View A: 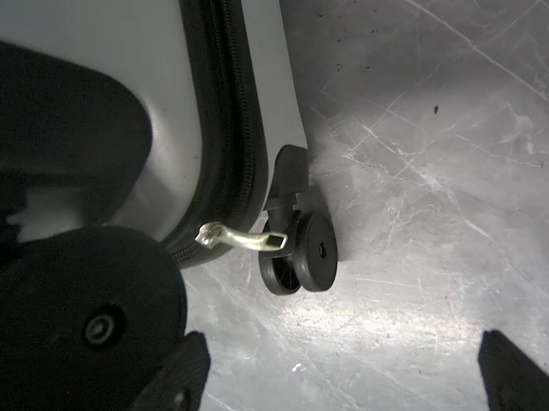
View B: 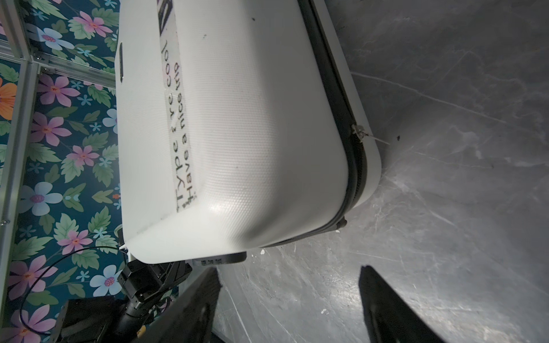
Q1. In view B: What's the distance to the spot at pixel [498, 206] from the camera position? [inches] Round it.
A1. about 7 inches

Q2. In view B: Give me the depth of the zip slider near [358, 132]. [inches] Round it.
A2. about 5 inches

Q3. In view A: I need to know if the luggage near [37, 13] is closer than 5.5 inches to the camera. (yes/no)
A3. yes

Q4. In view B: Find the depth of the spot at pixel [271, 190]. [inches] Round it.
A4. about 3 inches

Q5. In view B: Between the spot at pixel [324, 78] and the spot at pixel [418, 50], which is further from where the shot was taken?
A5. the spot at pixel [418, 50]

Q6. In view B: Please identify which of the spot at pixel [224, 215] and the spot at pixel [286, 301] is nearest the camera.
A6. the spot at pixel [224, 215]

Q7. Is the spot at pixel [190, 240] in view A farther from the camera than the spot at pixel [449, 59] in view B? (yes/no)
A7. no

